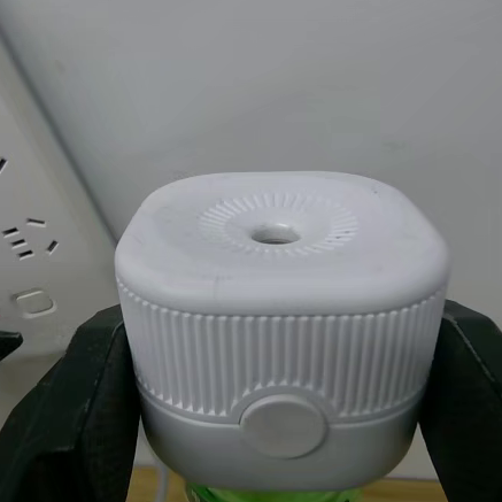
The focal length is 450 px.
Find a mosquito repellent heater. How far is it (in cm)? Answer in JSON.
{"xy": [280, 319], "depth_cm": 6.2}
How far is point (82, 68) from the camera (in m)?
0.191
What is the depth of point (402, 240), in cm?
7.1
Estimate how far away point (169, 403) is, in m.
0.072
